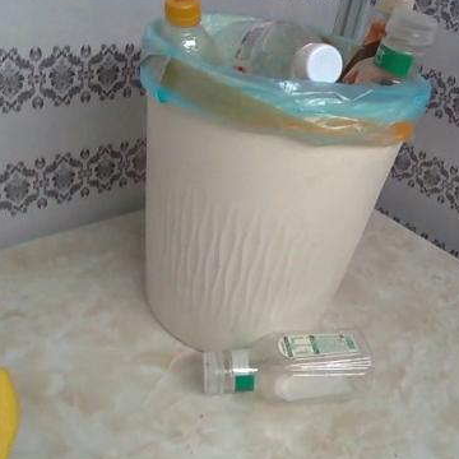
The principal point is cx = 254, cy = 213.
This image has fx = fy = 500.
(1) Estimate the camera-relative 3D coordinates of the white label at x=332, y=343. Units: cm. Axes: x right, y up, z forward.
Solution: (7.6, -12.7, 48.9)
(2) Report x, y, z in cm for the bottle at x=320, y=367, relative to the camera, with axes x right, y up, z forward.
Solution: (6.3, -14.6, 47.5)
